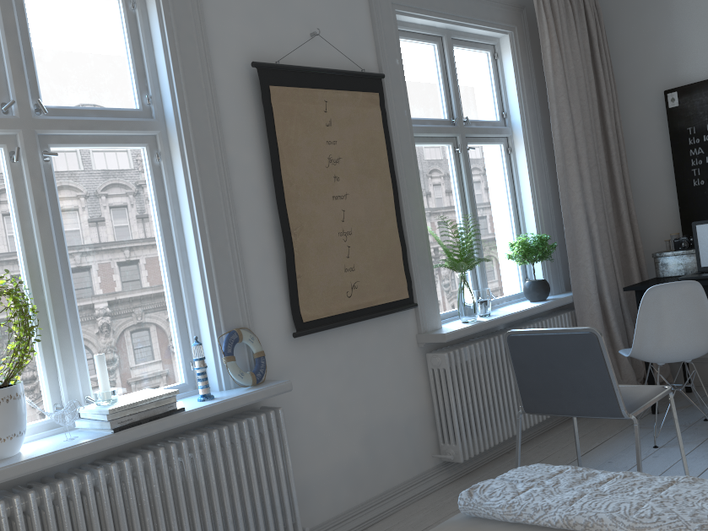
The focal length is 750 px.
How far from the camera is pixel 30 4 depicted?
261 centimetres

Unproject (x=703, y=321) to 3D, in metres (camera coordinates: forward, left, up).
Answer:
(3.64, -1.71, -0.27)

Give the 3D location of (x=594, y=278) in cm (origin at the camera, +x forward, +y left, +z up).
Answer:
(443, -143, -8)

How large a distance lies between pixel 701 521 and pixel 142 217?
7.06 ft

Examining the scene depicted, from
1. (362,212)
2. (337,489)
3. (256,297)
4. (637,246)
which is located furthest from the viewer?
(637,246)

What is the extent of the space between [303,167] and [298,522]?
144 cm

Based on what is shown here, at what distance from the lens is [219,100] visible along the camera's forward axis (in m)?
2.98

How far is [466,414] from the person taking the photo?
3.66m

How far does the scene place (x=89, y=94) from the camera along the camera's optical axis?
273 cm

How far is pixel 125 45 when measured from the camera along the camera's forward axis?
2849 mm

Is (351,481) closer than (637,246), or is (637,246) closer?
(351,481)

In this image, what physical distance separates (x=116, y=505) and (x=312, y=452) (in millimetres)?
961

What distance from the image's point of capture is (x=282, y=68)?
10.4 ft

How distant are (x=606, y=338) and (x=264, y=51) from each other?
104 inches

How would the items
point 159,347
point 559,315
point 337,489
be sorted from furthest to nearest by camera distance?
point 559,315
point 337,489
point 159,347

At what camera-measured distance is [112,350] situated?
2.69m

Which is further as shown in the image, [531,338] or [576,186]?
[576,186]

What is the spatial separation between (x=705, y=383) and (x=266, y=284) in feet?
10.6

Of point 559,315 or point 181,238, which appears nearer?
point 181,238

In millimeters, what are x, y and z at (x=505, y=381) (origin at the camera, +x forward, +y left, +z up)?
(3933, -805, -617)

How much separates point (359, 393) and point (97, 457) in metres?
1.24

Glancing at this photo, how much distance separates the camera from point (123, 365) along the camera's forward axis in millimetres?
2712

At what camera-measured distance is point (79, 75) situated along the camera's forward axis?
2709mm
